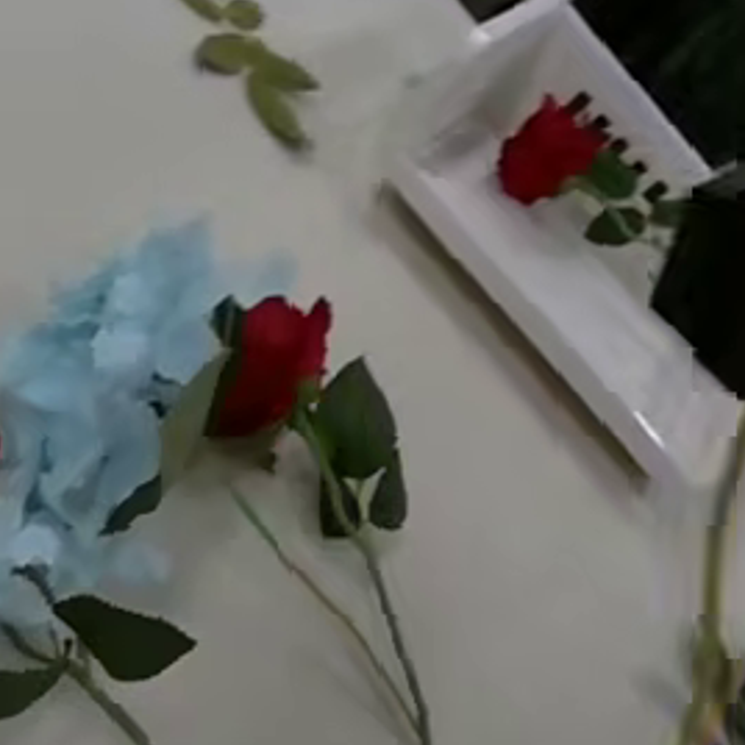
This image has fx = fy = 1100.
the rose width - 79mm
the rose depth (from camera) - 840mm
